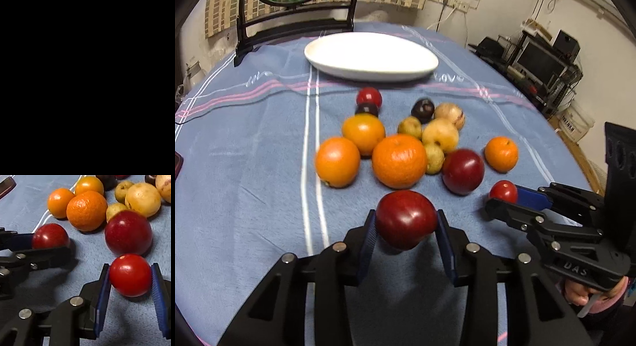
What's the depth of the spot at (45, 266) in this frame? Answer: I'd say 14.0 centimeters.
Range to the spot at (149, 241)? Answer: 13.2 centimeters, roughly.
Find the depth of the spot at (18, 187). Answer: It's roughly 36.6 centimeters from the lens.
